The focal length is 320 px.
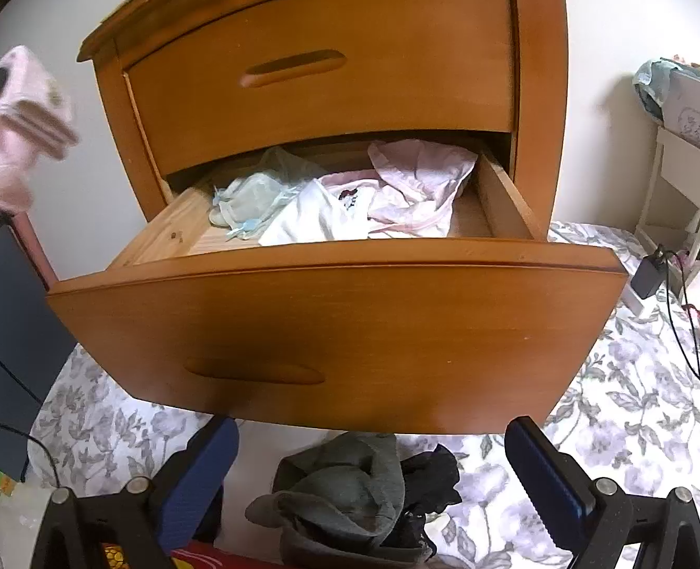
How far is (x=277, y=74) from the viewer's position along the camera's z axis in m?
0.243

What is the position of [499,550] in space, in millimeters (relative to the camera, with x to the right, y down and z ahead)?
(141, 249, 201)

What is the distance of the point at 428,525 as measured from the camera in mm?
238

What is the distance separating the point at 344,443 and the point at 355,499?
5.2cm

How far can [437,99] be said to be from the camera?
9.39 inches

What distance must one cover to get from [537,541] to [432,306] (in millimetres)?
287

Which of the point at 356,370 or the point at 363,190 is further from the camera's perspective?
the point at 363,190

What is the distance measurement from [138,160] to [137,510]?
1.250ft

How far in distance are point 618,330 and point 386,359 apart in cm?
44.6

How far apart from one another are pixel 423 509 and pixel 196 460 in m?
0.224

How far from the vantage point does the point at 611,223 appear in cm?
58.6

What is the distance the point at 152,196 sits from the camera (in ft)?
1.097

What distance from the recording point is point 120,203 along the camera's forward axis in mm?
831

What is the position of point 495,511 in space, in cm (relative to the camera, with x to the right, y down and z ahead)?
(14.3, 22.1, 23.4)

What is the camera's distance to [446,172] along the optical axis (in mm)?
325

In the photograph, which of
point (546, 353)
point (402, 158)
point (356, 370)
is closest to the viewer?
point (546, 353)

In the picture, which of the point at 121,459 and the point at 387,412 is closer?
the point at 387,412

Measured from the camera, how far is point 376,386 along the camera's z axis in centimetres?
17.0

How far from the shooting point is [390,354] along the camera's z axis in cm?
15.0

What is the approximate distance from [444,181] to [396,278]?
0.242m

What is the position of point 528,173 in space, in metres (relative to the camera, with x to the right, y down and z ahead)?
(0.163, -0.108, 0.254)

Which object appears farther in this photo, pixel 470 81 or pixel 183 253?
pixel 183 253

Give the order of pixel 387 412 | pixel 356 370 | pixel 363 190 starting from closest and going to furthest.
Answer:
pixel 356 370
pixel 387 412
pixel 363 190
